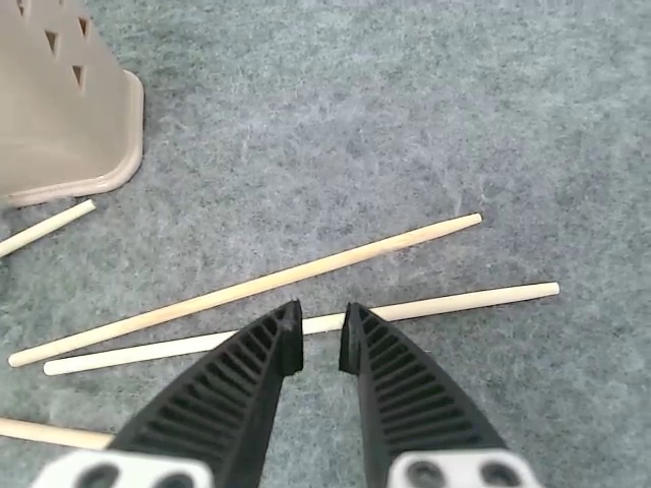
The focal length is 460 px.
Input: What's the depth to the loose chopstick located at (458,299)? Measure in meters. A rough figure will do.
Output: 0.17 meters.
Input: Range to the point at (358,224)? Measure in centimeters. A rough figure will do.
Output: 19 centimeters.
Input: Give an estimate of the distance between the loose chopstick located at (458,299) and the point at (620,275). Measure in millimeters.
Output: 61 millimeters.
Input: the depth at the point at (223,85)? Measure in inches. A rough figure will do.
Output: 9 inches.
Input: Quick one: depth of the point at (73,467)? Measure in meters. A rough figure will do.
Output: 0.07 meters.
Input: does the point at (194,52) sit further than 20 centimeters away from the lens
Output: Yep.
